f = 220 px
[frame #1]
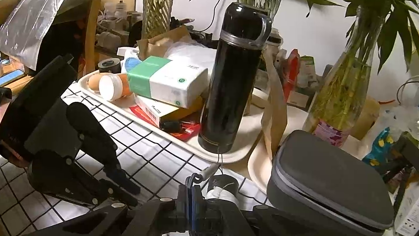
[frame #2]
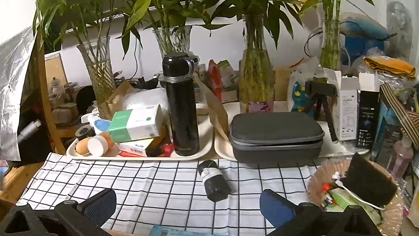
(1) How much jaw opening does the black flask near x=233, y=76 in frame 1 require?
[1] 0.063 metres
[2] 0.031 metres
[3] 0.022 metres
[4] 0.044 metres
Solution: 1
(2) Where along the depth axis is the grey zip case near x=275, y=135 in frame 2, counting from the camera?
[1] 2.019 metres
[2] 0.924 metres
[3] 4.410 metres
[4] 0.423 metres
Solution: 4
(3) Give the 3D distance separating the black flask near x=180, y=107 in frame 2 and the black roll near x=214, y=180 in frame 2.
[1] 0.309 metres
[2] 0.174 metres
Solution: 2
